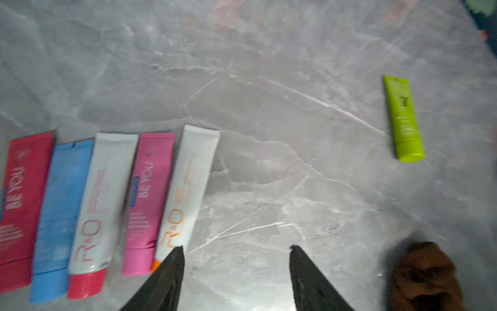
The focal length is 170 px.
> To bring the blue tube located at (71, 157) to the brown cloth located at (425, 284), is the motion to the right or to the left in the image?
right
> Along the horizontal axis, is the green toothpaste tube located at (408, 141) right of the end effector? (Y/N)
Y.
> Is the hand placed to the right of the red cap located at (85, 284)? (Y/N)
Y.
> To get the green toothpaste tube located at (408, 141) over to the red cap located at (85, 284), would it have to move closer to the camera or farther from the camera?
closer
